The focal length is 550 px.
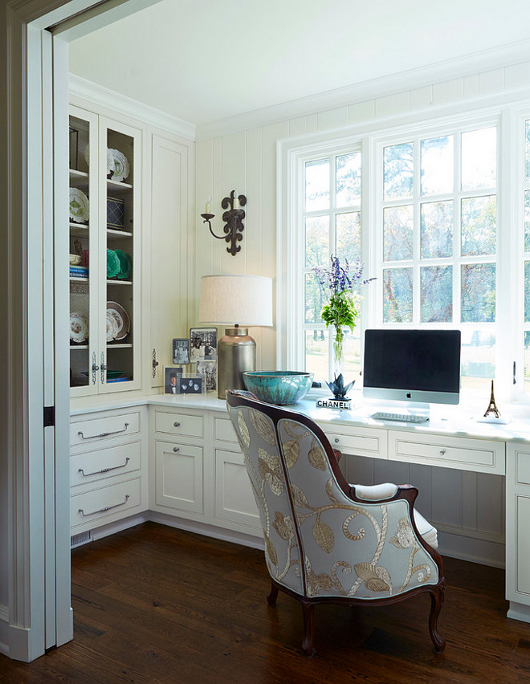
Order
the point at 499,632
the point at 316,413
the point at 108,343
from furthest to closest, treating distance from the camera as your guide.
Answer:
the point at 108,343, the point at 316,413, the point at 499,632

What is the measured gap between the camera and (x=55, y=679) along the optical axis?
1.90 m

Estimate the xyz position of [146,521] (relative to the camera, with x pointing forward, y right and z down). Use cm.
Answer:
(355, -77, 117)

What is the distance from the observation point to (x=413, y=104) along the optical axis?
3.10 metres

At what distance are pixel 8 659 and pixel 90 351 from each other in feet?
5.51

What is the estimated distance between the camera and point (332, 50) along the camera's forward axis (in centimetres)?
282

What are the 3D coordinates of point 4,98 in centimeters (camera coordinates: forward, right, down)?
(206, -99, -92)

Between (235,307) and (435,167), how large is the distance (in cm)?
141

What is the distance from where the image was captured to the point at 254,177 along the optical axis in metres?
3.69

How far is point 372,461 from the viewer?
10.4ft

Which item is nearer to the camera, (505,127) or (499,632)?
(499,632)

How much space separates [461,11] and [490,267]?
48.8 inches

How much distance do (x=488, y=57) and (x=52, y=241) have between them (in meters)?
2.35

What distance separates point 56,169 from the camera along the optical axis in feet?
6.84

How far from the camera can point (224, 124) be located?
3756mm

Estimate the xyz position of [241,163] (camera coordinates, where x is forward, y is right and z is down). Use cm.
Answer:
(374, -16, -122)

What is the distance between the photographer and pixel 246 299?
130 inches

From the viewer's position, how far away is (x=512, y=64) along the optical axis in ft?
9.14

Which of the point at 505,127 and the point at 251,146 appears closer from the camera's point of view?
the point at 505,127

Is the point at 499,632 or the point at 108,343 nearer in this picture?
the point at 499,632

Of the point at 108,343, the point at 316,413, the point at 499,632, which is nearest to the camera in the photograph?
the point at 499,632

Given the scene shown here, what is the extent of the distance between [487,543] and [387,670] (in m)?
1.16

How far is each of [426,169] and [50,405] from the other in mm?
2390
